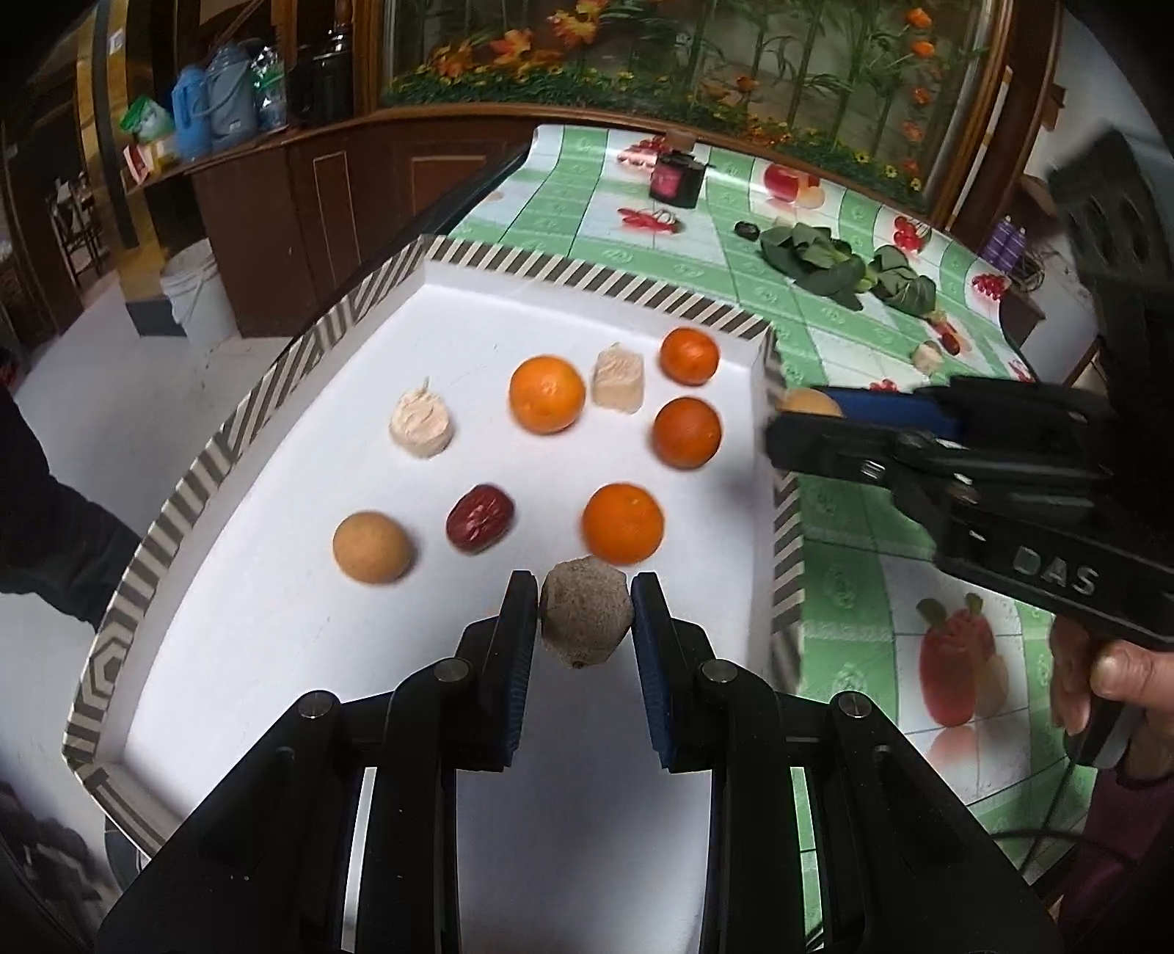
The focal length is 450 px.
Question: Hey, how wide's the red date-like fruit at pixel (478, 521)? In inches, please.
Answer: About 1.1 inches, judging by the image.

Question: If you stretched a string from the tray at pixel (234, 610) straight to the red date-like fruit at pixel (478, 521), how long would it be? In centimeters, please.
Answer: My estimate is 10.8 centimeters.

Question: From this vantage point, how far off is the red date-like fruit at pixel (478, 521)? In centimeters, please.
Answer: 16.0 centimeters, roughly.

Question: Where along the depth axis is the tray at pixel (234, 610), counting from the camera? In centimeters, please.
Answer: Approximately 13.2 centimeters.

